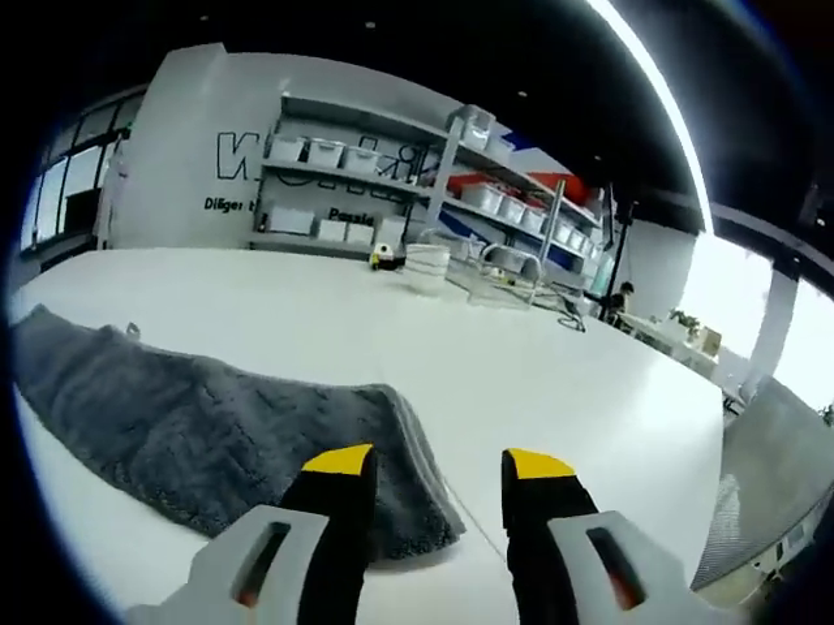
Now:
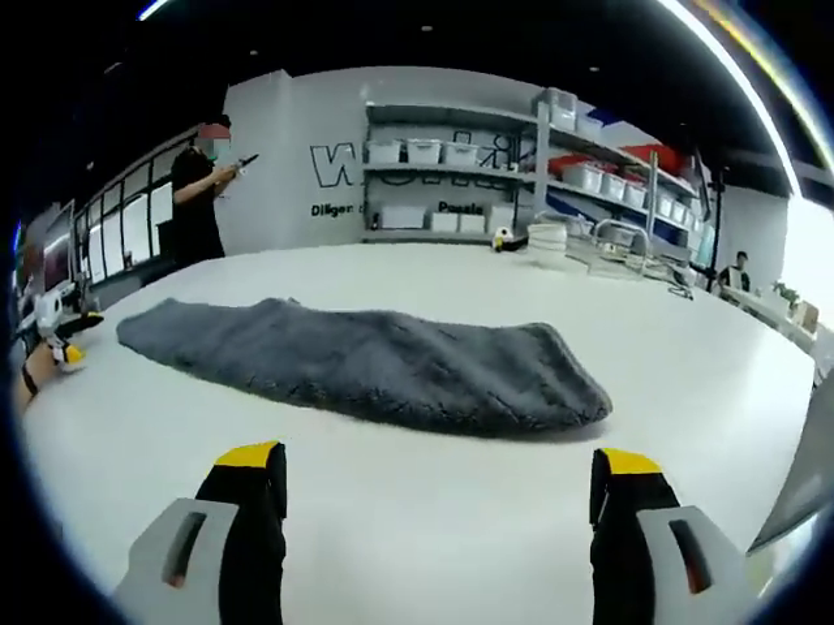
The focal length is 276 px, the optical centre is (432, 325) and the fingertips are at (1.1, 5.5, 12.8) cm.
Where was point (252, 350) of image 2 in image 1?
[77, 403]
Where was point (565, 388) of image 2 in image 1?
[398, 499]
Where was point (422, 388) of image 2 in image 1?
[215, 492]
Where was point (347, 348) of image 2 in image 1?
[154, 414]
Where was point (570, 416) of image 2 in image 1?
[400, 549]
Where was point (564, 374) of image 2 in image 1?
[401, 474]
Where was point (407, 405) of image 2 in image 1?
[197, 517]
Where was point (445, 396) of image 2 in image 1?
[238, 508]
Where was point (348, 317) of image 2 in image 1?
[169, 363]
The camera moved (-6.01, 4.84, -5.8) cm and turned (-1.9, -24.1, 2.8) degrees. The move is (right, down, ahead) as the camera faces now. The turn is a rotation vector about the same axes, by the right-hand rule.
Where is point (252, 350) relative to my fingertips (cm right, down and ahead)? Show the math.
Same point in image 1: (77, 403)
Lens distortion: too large to triangulate
Depth by eye ≈ 23.6 cm
Right of the camera ≈ -18.3 cm
Down from the camera ≈ 2.6 cm
From the fingertips = (right, down, depth) - fingertips = (-18.3, 2.6, 23.6) - (1.1, 5.5, 12.8) = (-19.4, -2.9, 10.8) cm
Would the fingertips close on that exact spot? no
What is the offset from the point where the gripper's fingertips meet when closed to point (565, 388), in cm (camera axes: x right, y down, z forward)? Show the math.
Same point in image 1: (398, 499)
Lens distortion: too large to triangulate
Depth by eye ≈ 19.3 cm
Right of the camera ≈ 10.3 cm
Down from the camera ≈ 4.9 cm
From the fingertips = (right, down, depth) - fingertips = (10.3, 4.9, 19.3) - (1.1, 5.5, 12.8) = (9.2, -0.6, 6.5) cm
Would the fingertips close on that exact spot? no
